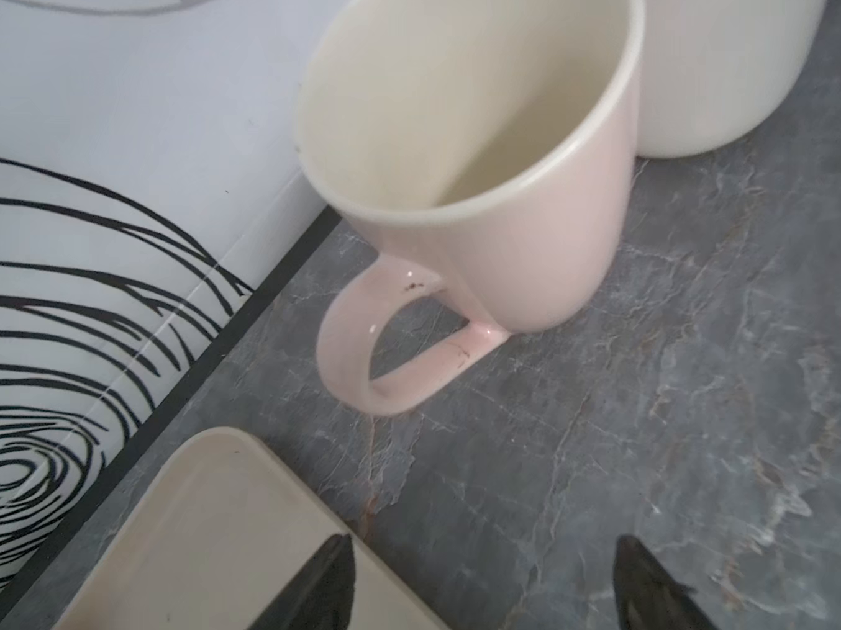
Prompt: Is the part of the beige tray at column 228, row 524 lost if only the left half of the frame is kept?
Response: No.

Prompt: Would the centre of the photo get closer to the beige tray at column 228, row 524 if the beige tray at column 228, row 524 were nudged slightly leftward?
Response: No.

